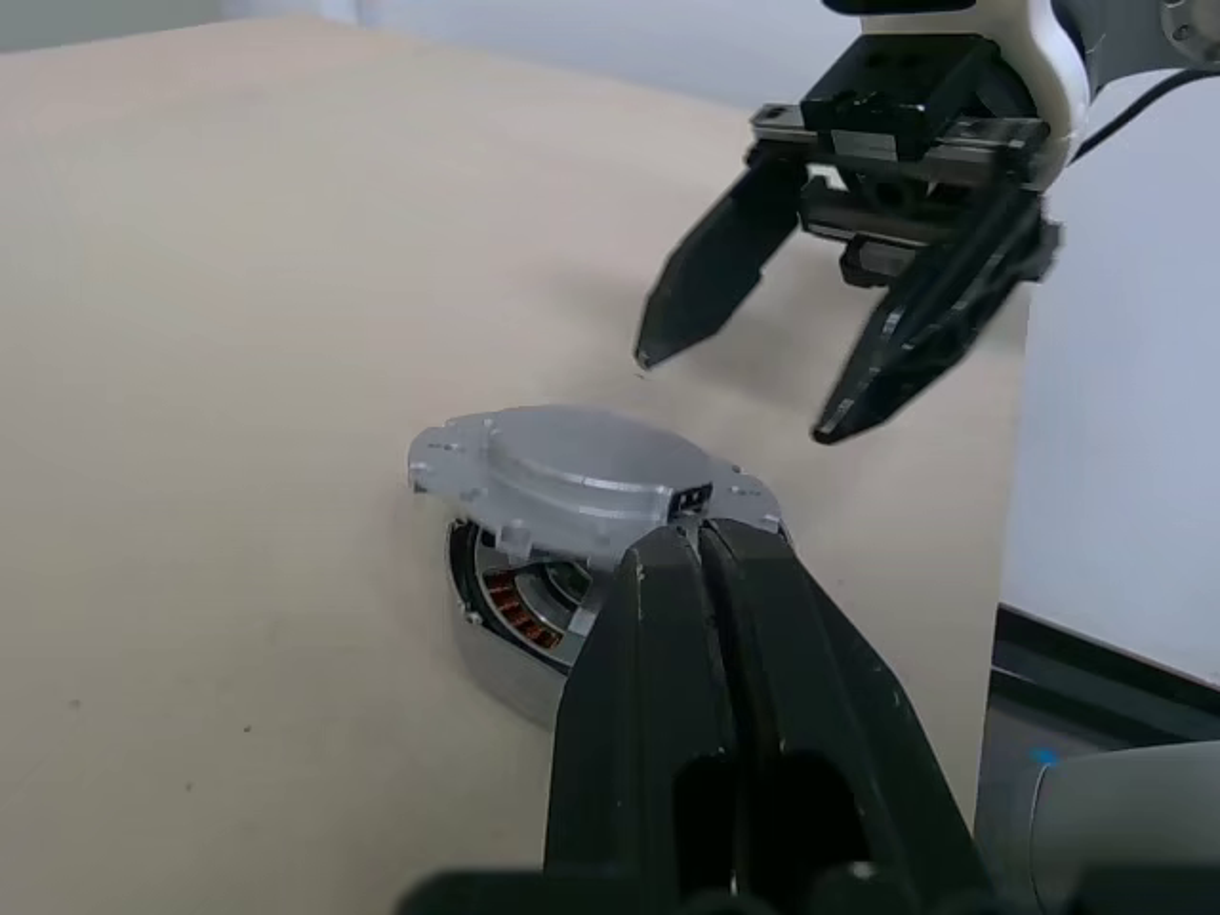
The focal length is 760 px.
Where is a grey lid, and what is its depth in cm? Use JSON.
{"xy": [569, 481], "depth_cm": 15.2}
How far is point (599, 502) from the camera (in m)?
0.151
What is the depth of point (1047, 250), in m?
0.176
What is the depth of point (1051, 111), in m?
0.182
